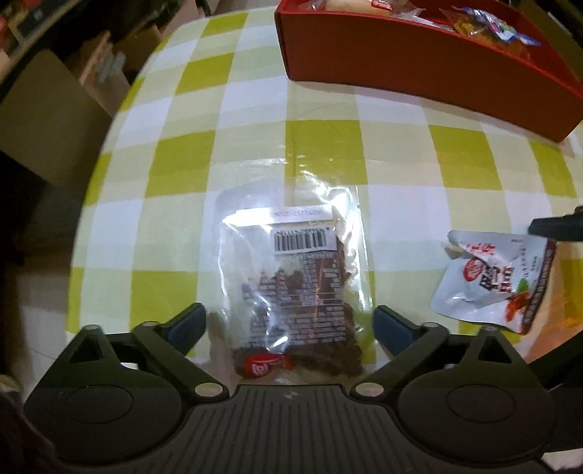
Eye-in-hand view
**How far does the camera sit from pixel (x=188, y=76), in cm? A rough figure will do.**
22 cm

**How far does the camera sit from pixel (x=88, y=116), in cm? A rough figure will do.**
21 cm

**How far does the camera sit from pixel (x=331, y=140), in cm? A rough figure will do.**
18 cm

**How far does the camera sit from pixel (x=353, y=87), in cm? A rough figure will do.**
19 cm

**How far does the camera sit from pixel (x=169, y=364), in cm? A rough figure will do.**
7 cm

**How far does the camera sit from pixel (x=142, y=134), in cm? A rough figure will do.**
21 cm

